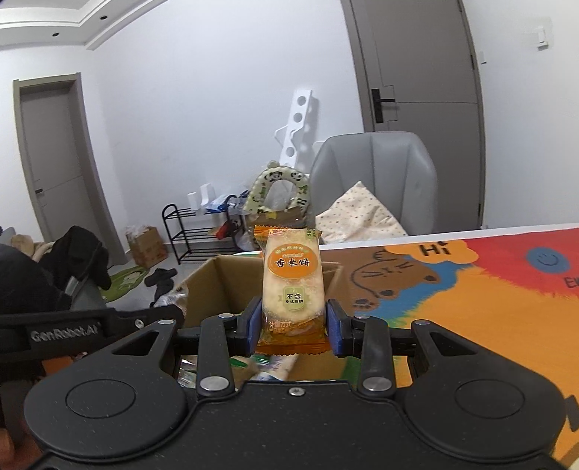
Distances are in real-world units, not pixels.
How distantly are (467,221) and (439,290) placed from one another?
5.932ft

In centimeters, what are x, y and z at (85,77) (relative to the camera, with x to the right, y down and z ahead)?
(-197.5, -152.6, 181.0)

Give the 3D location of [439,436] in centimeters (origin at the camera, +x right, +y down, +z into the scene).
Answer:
(2.8, 3.7, 3.6)

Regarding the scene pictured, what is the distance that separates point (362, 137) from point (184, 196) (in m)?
1.658

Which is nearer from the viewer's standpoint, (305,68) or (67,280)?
(67,280)

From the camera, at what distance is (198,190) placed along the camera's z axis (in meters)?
2.128

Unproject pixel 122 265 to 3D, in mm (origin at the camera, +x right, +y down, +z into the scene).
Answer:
(-1681, 307, 2436)

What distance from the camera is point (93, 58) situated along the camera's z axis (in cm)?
181.3

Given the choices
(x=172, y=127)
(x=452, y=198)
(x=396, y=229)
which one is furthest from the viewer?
(x=172, y=127)

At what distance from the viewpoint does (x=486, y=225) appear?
5.313 ft

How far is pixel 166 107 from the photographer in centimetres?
190.6

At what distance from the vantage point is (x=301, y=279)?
0.141 meters

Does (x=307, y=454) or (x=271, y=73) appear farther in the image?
(x=271, y=73)

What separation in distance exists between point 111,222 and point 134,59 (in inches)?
60.57

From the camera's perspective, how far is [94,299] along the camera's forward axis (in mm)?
1253

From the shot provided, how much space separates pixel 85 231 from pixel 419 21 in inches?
93.21

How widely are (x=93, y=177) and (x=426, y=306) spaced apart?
9.007 feet

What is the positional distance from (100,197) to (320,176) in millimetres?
2234

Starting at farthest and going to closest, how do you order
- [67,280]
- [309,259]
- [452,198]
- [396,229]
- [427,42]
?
1. [452,198]
2. [427,42]
3. [67,280]
4. [396,229]
5. [309,259]

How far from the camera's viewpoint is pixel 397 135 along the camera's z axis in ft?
3.062

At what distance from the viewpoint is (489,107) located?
4.252ft

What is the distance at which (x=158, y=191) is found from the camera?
223.7 cm

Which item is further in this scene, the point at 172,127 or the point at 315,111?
the point at 172,127
